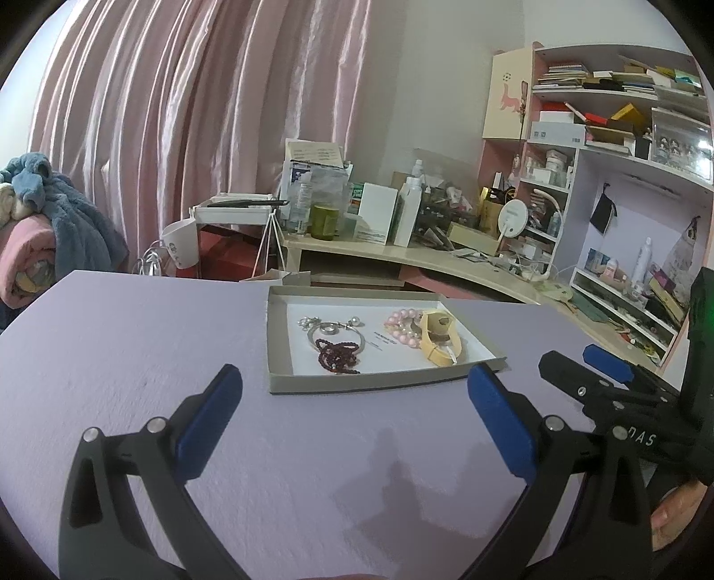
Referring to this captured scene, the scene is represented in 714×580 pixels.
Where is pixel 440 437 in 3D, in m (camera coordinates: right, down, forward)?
(0.079, 0.137, 0.223)

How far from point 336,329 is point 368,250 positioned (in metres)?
0.467

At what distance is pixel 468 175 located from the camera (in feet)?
3.839

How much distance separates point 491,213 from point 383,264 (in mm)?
597

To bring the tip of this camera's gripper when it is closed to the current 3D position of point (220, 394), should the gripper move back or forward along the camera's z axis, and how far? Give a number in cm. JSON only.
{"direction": "back", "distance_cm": 4.6}

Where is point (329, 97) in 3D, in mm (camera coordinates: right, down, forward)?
(-108, -774, 892)

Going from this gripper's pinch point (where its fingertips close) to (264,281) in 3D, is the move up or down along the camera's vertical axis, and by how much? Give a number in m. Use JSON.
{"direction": "up", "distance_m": 0.059}

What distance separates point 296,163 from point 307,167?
0.038 meters

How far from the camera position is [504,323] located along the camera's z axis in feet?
1.557

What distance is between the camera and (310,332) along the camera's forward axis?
343 mm

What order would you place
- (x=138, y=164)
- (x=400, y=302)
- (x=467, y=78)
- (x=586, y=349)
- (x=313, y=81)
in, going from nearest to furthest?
(x=586, y=349) < (x=400, y=302) < (x=138, y=164) < (x=313, y=81) < (x=467, y=78)

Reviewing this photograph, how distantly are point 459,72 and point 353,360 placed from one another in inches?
55.64

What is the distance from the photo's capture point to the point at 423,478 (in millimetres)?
181

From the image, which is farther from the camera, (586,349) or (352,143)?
(352,143)

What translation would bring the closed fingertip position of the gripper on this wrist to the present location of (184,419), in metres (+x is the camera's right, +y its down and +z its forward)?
(-0.053, 0.005, -0.064)

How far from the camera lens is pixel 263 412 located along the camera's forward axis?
21.7cm

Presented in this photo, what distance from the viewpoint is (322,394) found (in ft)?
0.834

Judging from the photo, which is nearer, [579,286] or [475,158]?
[579,286]

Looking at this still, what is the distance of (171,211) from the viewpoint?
839 mm

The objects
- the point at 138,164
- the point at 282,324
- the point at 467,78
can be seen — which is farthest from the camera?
the point at 467,78

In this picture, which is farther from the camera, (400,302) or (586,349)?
(400,302)

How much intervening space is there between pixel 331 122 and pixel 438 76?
0.584 meters

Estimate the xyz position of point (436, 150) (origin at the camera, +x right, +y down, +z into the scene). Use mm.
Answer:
(371, -652, 1108)

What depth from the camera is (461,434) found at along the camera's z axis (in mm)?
228

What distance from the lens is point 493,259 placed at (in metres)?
0.965

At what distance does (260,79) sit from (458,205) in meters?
0.980

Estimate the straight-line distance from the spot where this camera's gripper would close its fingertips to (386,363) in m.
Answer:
0.194
